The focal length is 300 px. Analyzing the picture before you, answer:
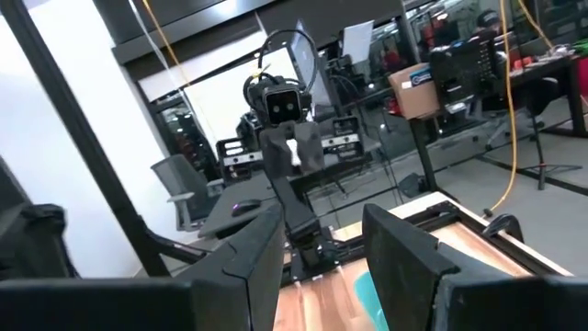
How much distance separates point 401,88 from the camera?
88.71 inches

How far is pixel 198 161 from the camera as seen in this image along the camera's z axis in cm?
360.6

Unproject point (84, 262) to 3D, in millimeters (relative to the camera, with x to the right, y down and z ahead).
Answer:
(-1837, 829, 2494)

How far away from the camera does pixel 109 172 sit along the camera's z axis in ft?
2.16

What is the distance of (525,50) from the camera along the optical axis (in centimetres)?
243.6

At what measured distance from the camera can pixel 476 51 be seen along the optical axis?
2.06 metres

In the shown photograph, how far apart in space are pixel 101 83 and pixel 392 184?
324.6 centimetres

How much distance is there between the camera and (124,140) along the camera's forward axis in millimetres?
3125

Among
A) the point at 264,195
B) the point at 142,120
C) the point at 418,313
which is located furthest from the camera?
the point at 142,120

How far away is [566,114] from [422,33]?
1728 millimetres

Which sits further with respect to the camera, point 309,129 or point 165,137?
point 165,137

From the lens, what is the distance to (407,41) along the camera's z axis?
3.39 metres

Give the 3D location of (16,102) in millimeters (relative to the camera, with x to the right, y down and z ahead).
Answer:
(-2288, -506, 2370)

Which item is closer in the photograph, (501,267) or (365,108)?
(501,267)

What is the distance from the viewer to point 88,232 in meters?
2.59

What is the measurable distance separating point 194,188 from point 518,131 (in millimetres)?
3341

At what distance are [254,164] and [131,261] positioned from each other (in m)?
3.11

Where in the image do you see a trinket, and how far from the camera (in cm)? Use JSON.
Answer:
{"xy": [293, 151], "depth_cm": 33.7}
